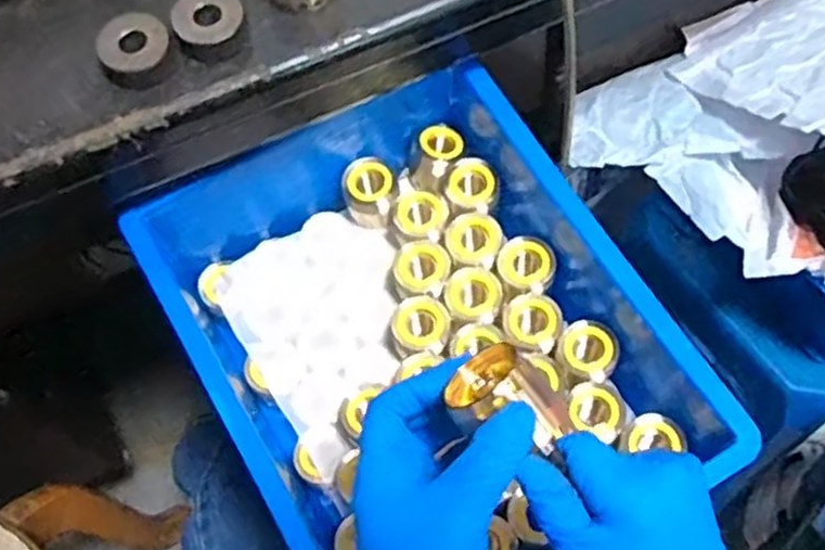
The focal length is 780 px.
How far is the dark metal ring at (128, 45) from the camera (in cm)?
44.1
